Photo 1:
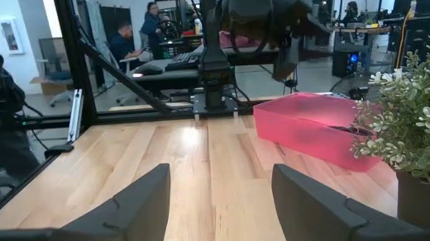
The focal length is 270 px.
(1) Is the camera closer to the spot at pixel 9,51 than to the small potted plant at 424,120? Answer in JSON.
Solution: {"answer": false}
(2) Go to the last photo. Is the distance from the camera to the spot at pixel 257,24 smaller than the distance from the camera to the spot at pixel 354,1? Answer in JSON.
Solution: {"answer": true}
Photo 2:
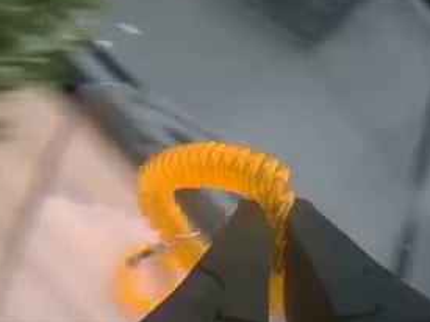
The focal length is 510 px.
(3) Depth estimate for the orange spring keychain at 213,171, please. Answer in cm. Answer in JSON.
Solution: {"answer_cm": 11.6}
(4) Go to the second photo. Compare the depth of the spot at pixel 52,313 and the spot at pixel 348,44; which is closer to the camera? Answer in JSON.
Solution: {"answer": "spot at pixel 52,313"}
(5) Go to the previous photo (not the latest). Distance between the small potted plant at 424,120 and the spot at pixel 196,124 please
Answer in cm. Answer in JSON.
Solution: {"answer_cm": 52.4}
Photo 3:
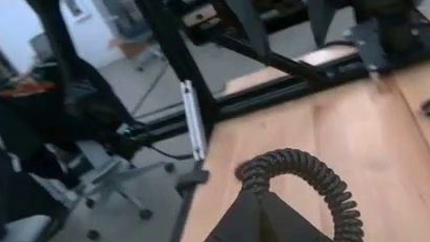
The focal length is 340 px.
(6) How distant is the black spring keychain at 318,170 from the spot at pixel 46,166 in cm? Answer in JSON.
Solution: {"answer_cm": 180.3}
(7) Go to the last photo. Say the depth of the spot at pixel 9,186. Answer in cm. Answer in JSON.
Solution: {"answer_cm": 194.3}
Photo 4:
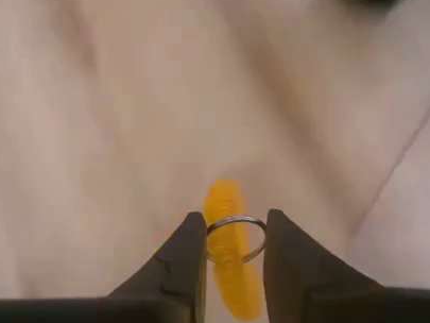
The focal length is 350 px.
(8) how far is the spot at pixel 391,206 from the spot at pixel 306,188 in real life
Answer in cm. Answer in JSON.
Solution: {"answer_cm": 6.9}
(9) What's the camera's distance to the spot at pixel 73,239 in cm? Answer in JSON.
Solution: {"answer_cm": 21.6}
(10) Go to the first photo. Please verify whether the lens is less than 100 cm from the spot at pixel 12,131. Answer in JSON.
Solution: {"answer": true}
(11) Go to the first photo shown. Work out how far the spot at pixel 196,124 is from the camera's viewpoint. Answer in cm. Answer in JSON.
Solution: {"answer_cm": 71.3}
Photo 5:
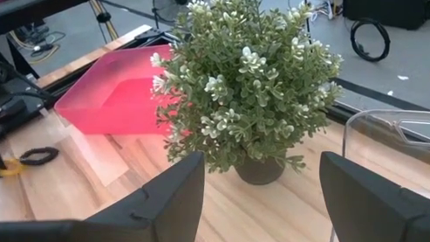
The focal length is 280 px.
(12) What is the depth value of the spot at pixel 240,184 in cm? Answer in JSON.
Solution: {"answer_cm": 36.1}
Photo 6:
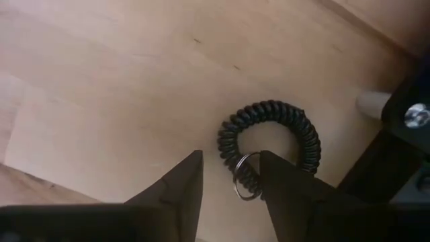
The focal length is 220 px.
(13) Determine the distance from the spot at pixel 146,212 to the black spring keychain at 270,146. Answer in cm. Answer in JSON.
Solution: {"answer_cm": 8.4}
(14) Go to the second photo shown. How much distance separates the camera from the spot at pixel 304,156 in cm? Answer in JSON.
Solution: {"answer_cm": 215.4}
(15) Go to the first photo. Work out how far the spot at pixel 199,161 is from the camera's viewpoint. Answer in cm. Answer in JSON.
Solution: {"answer_cm": 51.4}
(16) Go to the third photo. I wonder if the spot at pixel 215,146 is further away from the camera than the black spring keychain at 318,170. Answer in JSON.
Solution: {"answer": true}
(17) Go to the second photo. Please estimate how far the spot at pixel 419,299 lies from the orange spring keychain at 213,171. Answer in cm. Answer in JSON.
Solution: {"answer_cm": 5.9}
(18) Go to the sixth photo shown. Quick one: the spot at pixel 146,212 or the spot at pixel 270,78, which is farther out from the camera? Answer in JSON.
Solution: {"answer": "spot at pixel 270,78"}
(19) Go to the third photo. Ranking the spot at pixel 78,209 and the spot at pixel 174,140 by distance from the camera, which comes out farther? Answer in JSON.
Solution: {"answer": "spot at pixel 78,209"}
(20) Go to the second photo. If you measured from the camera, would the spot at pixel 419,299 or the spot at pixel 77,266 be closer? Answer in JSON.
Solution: {"answer": "spot at pixel 419,299"}
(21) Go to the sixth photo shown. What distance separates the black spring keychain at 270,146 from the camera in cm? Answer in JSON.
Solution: {"answer_cm": 10.9}
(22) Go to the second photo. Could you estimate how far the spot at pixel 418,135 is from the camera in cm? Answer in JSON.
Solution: {"answer_cm": 296.8}
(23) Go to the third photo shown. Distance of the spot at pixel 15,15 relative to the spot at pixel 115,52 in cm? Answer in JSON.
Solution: {"answer_cm": 134.2}
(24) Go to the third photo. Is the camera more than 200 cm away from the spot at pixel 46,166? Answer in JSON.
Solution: {"answer": false}
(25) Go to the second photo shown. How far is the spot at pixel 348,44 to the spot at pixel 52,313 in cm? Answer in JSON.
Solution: {"answer_cm": 301.6}
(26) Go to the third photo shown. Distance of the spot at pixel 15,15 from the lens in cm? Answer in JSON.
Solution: {"answer_cm": 420.6}
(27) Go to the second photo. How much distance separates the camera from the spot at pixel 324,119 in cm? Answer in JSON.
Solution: {"answer_cm": 242.2}
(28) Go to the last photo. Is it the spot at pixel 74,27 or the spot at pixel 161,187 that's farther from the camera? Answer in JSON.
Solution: {"answer": "spot at pixel 74,27"}
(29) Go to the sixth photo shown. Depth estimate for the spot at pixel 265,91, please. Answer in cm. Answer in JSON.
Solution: {"answer_cm": 10.2}
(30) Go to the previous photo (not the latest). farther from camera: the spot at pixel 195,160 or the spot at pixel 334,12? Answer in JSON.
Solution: {"answer": "spot at pixel 334,12"}
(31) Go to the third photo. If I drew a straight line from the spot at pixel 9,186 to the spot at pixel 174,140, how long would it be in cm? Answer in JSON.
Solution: {"answer_cm": 168.3}
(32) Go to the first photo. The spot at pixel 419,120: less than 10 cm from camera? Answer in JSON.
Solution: {"answer": false}
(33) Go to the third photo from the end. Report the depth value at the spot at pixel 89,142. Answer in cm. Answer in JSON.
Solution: {"answer_cm": 23.9}
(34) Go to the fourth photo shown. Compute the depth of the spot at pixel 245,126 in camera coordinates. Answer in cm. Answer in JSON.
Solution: {"answer_cm": 26.6}
